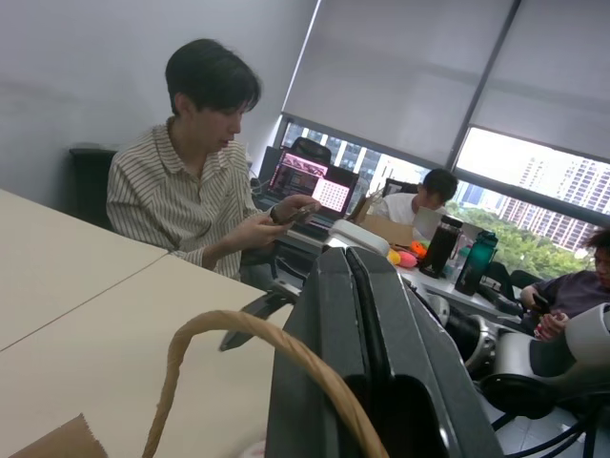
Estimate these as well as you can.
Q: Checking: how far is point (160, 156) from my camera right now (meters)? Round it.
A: Depth: 0.92 meters.
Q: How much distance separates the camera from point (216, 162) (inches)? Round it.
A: Its depth is about 40 inches.
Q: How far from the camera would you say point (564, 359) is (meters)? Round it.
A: Depth: 0.32 meters.
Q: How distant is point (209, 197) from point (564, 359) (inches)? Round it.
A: Best guess: 34 inches.
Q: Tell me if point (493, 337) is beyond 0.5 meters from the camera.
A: No.
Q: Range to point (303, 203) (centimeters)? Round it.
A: About 84 centimeters.
